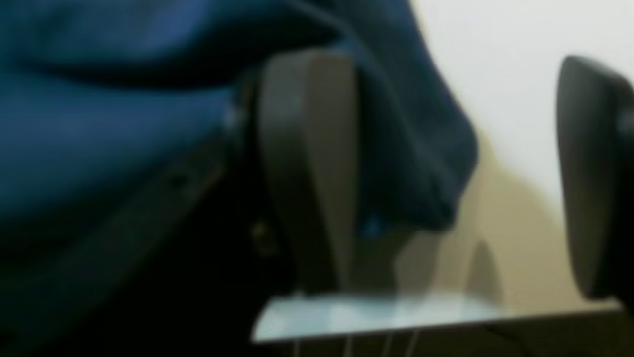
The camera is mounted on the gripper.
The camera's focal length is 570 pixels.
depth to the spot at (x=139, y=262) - 7.2 cm.
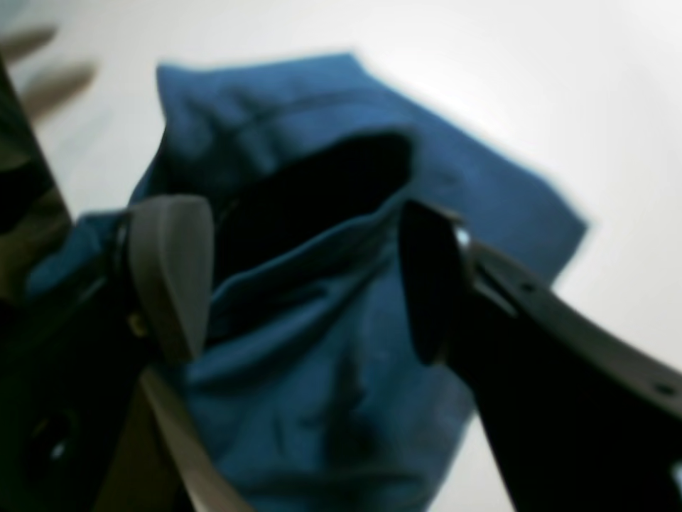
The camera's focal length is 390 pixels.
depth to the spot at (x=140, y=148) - 23.0 cm.
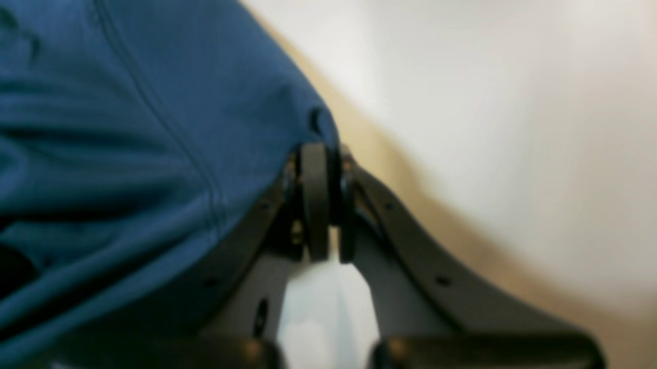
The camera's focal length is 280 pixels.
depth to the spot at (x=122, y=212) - 13.6 cm.
